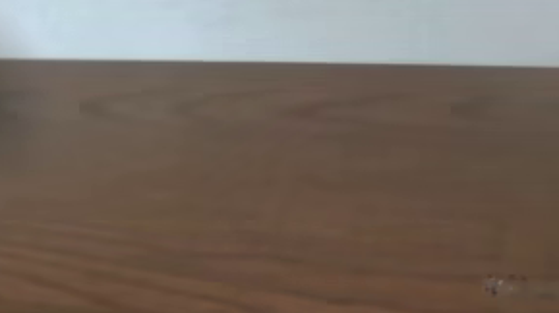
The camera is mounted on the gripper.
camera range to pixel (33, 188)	46.6 centimetres
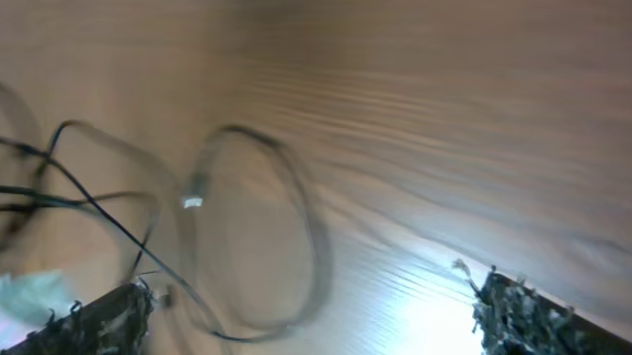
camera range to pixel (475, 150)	22.1 centimetres
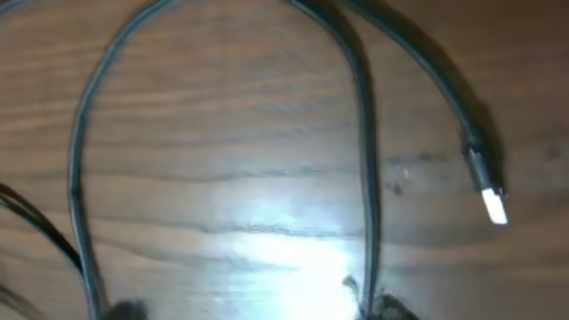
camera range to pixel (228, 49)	17.1 centimetres
